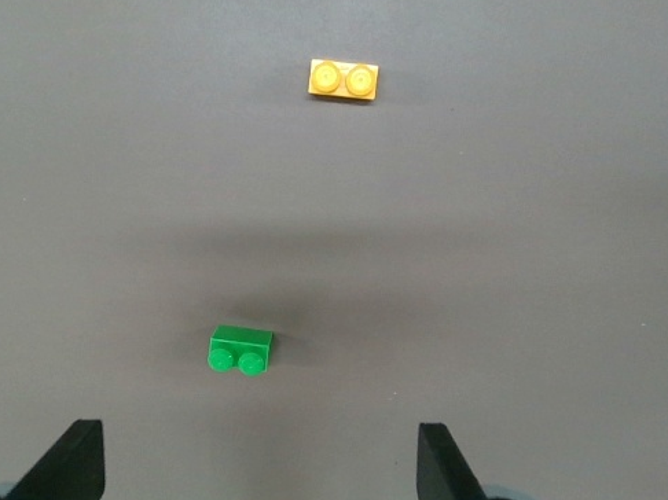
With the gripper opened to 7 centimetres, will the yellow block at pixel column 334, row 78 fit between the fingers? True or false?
true

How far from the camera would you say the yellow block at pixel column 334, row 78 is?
around 49.7 centimetres

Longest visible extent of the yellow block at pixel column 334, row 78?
around 6.2 centimetres

